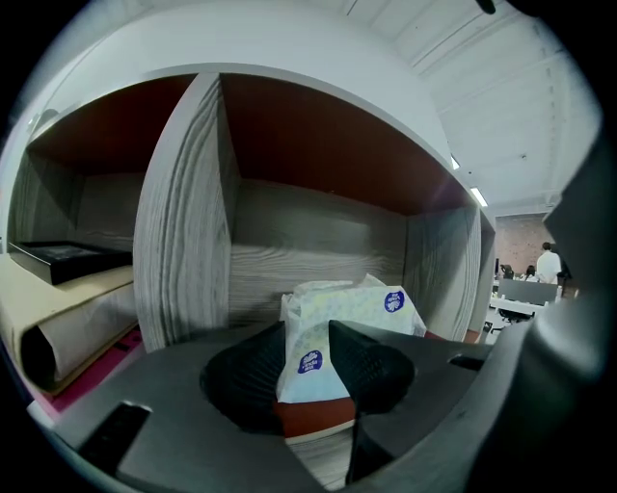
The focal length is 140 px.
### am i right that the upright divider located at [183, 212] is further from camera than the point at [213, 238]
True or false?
false

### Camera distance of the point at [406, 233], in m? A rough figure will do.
0.25 m

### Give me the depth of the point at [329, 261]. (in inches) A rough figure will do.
8 in

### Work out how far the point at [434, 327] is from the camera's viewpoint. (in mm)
176 mm

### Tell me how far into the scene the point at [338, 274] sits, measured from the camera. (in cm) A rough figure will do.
21 cm

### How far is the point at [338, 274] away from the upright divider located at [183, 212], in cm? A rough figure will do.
19 cm

